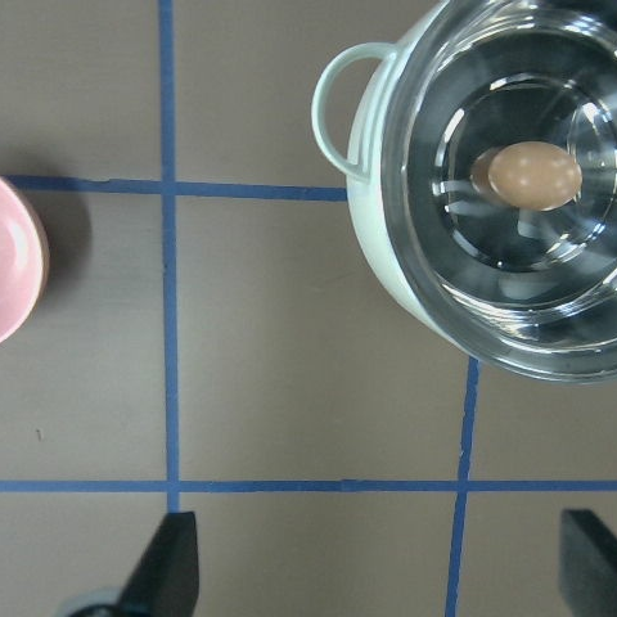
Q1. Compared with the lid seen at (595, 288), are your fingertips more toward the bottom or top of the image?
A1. The fingertips are nearer the bottom of the image than the lid seen at (595, 288).

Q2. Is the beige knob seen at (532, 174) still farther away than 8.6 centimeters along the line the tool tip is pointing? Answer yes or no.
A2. Yes.

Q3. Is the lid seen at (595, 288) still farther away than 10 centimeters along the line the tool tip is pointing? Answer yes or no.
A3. Yes.

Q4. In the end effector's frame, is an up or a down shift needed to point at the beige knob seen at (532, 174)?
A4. In the gripper's own frame, pointing straight at the beige knob seen at (532, 174) requires the gripper to move up.

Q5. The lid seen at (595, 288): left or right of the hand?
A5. The lid seen at (595, 288) lies to the gripper's right.

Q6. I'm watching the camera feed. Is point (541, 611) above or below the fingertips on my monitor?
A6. Point (541, 611) appears below the fingertips in the frame.

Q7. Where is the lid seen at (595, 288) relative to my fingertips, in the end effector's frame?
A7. The hand-frame displacement from the fingertips to the lid seen at (595, 288) is 16.5 centimeters right, 4.7 centimeters up and 24.1 centimeters forward.

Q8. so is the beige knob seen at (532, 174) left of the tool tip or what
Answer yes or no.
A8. No.

